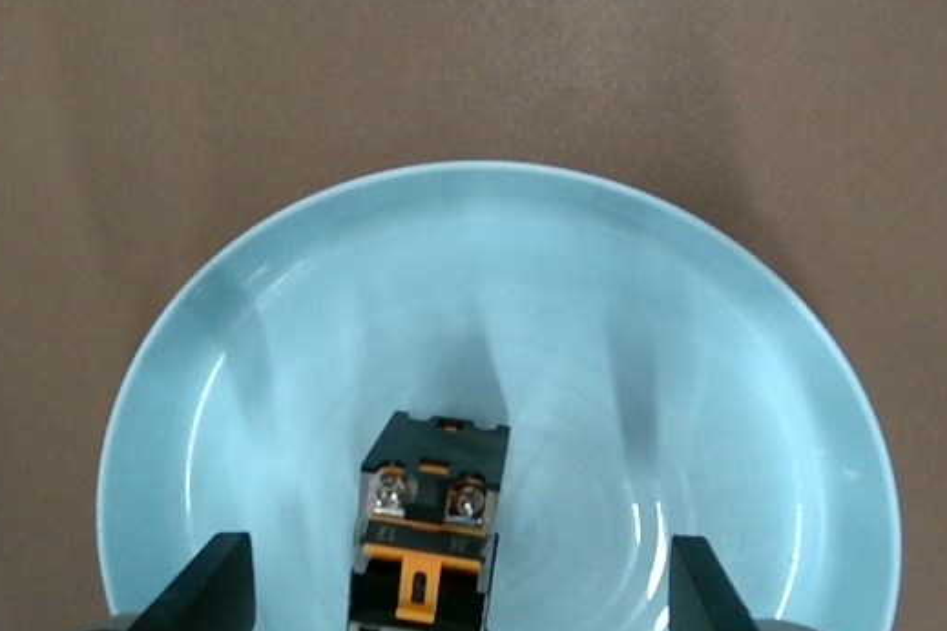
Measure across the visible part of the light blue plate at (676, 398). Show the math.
Real size ≈ 17.5 cm
Edge pixels: (104, 449), (884, 449)
Apparent size = 884 - 104 = 780 px
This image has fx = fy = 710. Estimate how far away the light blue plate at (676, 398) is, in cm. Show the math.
Distance = focal length × real size / apparent size = 710 × 17.5 / 780 = 15.9 cm
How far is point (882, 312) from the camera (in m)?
0.167
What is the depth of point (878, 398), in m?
0.171
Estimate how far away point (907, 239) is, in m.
0.163
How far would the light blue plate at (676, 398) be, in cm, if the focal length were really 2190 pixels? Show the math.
Distance = focal length × real size / apparent size = 2190 × 17.5 / 780 = 49.1 cm
